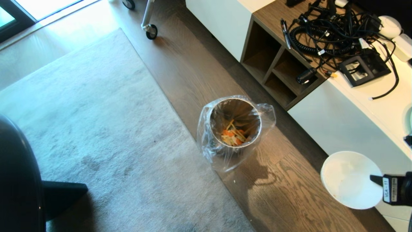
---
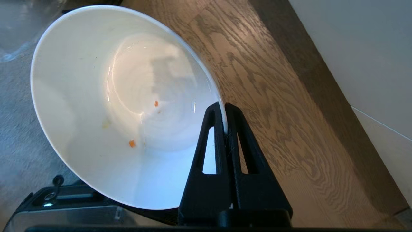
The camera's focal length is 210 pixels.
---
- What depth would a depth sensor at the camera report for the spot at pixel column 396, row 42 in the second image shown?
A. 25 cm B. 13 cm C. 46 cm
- A.
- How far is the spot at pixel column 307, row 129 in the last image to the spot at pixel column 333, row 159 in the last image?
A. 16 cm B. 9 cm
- A.
